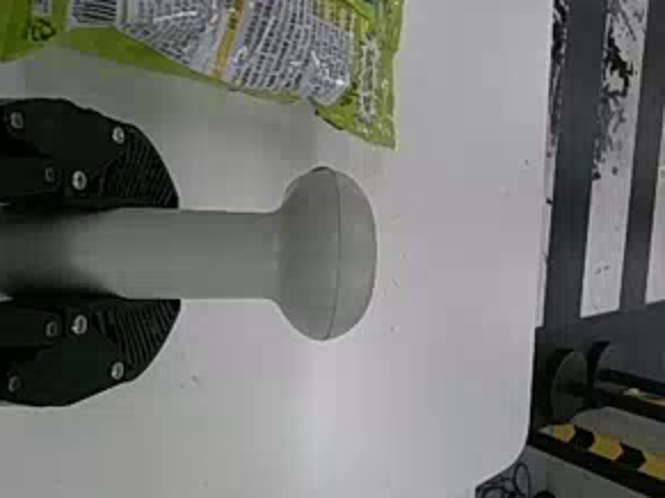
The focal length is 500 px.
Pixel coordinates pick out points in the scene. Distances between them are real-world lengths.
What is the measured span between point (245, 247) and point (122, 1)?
0.12 metres

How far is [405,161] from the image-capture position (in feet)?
1.27

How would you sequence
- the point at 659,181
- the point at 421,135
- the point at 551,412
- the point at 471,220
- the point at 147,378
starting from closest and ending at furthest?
the point at 147,378, the point at 421,135, the point at 471,220, the point at 551,412, the point at 659,181

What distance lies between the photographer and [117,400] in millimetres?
269

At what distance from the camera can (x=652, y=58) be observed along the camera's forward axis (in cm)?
241.5

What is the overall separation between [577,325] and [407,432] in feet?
6.74

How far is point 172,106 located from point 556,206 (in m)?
1.99

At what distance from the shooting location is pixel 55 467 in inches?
9.96

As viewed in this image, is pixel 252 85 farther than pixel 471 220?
No

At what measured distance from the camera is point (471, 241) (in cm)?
44.6

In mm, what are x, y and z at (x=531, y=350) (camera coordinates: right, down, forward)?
(211, 108, 525)

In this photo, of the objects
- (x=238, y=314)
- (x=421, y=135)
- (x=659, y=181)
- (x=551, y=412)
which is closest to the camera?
(x=238, y=314)

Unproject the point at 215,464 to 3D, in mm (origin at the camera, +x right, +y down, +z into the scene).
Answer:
(-73, 135, 310)

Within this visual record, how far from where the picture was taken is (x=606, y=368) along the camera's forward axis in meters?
2.36

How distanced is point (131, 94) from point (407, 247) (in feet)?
0.75

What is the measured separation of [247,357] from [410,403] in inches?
6.56

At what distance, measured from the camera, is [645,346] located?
8.946 ft

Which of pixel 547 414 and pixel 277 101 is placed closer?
pixel 277 101

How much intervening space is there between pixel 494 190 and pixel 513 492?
6.207 ft

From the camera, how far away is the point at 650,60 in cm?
240.5

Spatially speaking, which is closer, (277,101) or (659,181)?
(277,101)

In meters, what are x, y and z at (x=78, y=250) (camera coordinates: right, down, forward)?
(-0.093, 0.000, 0.182)

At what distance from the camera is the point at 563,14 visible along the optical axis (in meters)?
1.88
